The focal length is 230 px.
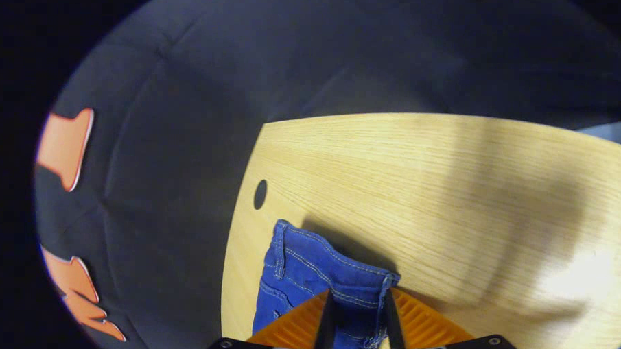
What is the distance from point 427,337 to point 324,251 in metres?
0.10

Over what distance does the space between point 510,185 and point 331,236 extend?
0.15m

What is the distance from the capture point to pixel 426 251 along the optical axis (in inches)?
4.44

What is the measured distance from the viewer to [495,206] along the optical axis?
8.7cm

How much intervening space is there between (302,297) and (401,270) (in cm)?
9.0

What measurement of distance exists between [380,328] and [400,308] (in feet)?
0.10

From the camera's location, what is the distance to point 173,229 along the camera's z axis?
45.2cm

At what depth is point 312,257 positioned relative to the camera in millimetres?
158

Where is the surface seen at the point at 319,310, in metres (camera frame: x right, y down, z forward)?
(0.001, 0.084, 0.099)

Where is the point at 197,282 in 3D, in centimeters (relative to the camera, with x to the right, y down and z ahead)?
(-34.6, 32.7, 50.5)

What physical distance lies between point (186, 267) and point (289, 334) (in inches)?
22.12

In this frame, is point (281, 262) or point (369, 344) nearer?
point (369, 344)

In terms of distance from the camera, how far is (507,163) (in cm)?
8.6

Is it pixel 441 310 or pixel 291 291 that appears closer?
pixel 441 310

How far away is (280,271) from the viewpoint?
0.19 metres

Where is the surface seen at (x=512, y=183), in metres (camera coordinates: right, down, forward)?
(0.106, 0.001, 0.081)

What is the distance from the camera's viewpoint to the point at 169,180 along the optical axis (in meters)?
0.43

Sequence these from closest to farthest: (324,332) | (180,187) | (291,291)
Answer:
(324,332) → (291,291) → (180,187)

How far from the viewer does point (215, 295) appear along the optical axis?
52.9 centimetres

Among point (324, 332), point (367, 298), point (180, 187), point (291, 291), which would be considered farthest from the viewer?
point (180, 187)

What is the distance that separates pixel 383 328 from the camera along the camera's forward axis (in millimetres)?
99

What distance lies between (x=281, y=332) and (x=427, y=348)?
67 millimetres
